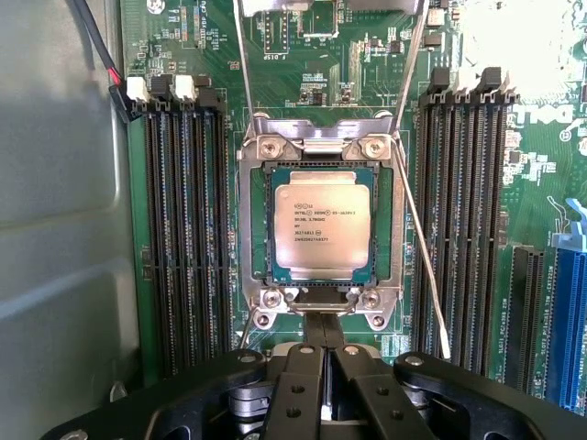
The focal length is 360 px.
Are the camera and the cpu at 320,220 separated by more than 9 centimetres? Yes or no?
Yes
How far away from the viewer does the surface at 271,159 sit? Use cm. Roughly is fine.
16 centimetres or so.
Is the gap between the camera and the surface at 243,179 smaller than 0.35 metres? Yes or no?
Yes
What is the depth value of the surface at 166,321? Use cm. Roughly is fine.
The surface at 166,321 sits about 18 centimetres away.
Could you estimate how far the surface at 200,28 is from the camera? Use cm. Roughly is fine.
16 centimetres from the camera.
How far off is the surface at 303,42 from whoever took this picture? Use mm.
162 millimetres or so.
